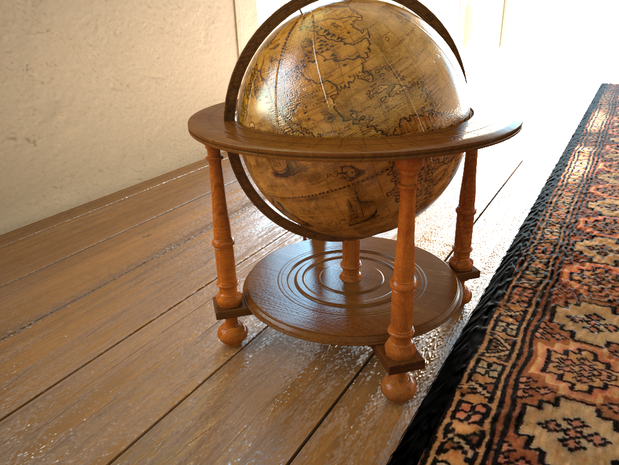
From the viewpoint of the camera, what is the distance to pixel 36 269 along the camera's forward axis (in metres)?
3.13

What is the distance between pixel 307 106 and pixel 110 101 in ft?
9.86

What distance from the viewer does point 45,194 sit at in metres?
3.87

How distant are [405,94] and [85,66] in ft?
10.2

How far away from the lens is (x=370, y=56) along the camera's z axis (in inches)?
67.2

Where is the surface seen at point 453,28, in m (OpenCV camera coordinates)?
(3.06, -4.56, 11.39)

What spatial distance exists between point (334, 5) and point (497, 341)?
1.50m

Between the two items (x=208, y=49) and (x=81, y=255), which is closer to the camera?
(x=81, y=255)

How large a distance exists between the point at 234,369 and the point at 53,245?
1.88m

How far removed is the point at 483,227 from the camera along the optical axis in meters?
3.51

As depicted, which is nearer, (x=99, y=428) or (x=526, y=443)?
(x=526, y=443)

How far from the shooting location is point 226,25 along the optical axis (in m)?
5.21

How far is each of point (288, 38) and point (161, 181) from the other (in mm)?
3071

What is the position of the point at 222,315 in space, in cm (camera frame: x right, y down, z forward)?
(-37, 31, 226)

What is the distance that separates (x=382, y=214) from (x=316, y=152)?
17.8 inches

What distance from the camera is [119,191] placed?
4.42 metres

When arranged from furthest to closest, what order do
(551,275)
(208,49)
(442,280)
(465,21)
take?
(465,21)
(208,49)
(551,275)
(442,280)

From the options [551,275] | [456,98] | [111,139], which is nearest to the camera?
[456,98]

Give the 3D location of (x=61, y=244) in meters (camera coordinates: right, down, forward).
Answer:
(-1.60, 0.01, 3.46)

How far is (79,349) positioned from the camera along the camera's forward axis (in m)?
2.39

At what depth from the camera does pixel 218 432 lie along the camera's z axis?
1.90 metres

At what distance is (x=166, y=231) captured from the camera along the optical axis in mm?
3605

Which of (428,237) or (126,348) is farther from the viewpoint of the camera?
(428,237)
